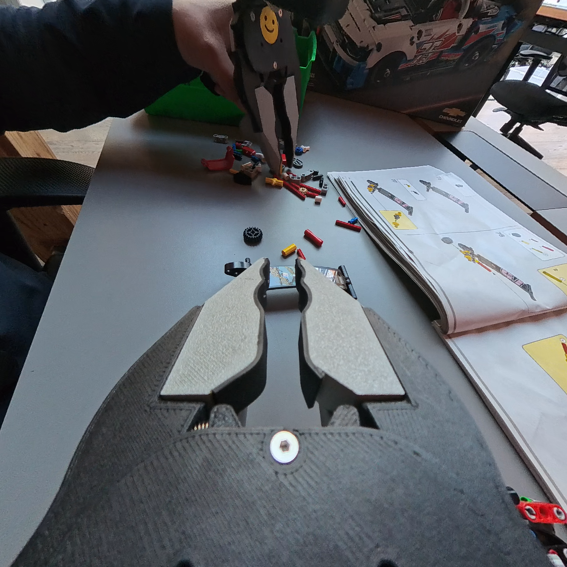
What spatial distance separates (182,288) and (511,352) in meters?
0.30

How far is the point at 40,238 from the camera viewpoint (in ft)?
2.75

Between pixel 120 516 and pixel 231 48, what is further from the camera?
pixel 231 48

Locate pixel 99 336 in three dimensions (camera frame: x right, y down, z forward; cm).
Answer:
(-14.5, 4.2, 18.6)

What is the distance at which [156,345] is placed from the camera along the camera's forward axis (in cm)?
7.8

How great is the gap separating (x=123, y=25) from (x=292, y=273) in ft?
1.01

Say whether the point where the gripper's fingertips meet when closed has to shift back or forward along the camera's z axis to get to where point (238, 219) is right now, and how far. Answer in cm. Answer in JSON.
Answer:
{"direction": "forward", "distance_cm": 12.8}

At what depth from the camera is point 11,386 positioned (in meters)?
0.18

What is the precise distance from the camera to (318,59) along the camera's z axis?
512 mm

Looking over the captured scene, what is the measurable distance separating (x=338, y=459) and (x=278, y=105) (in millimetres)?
360

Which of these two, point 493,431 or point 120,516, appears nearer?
point 120,516

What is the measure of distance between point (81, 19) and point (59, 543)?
1.326 ft

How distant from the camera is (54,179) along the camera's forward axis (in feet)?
1.00

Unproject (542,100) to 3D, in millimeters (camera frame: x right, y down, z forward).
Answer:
(1712, -1205, 1569)

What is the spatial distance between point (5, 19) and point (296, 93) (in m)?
0.30

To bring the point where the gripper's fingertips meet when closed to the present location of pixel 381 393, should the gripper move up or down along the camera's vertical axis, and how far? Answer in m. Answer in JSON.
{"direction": "down", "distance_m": 0.044}

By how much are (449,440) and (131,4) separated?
408mm

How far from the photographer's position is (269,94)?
27.1cm

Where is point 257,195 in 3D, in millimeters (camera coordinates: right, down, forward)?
(-34, -114, 310)

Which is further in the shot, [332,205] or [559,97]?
[559,97]

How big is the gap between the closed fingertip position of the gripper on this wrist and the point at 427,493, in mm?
124

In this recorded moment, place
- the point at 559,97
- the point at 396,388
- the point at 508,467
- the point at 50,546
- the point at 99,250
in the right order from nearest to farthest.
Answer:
the point at 50,546
the point at 396,388
the point at 508,467
the point at 99,250
the point at 559,97

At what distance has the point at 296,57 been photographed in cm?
27.6

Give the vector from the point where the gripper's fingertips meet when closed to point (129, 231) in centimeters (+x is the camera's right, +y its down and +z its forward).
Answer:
(-16.3, -4.1, 10.0)

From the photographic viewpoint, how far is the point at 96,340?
18.4cm

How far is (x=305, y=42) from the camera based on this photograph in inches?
18.17

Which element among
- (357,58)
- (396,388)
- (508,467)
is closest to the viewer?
(396,388)
